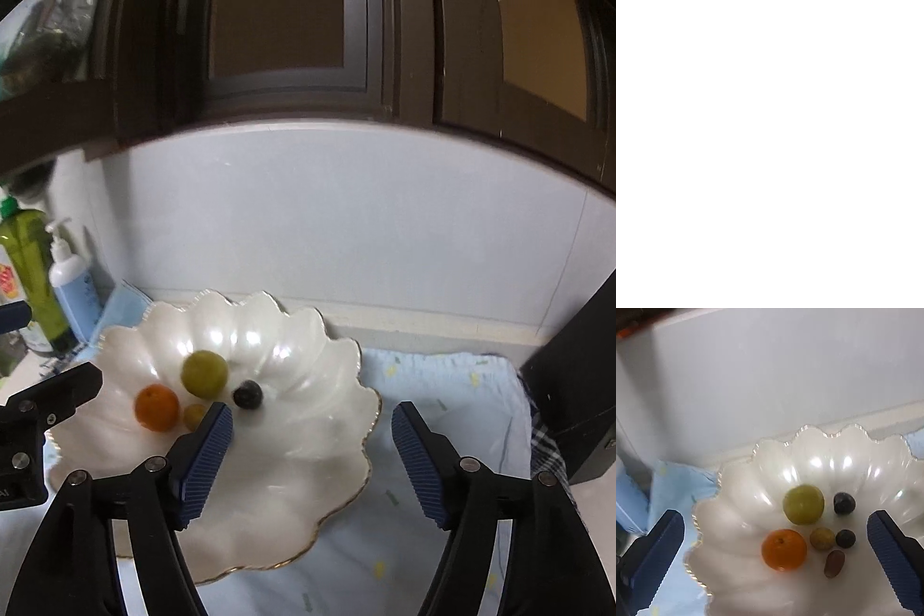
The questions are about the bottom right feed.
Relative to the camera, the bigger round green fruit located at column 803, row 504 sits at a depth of 25.2cm.
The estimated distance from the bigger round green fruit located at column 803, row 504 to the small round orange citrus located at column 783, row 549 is 5.5cm.
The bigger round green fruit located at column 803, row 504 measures 4.7cm across.
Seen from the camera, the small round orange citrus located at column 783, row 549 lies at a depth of 21.8cm.
